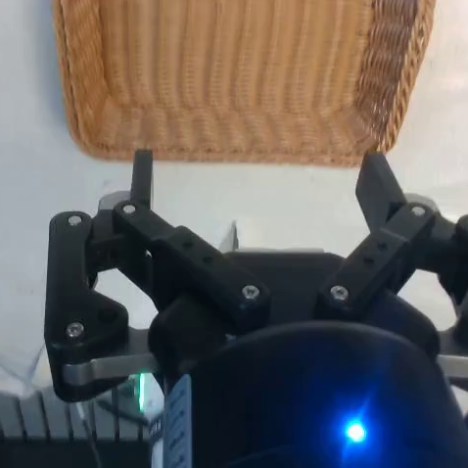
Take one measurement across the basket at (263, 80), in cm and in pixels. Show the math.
Real span ≈ 29.6 cm
Opposite edges: (62, 81), (414, 81)
Span in the image = 414 − 62 = 352 px
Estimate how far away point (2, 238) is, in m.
0.72
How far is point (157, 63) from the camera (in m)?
0.55
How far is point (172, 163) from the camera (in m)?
0.64
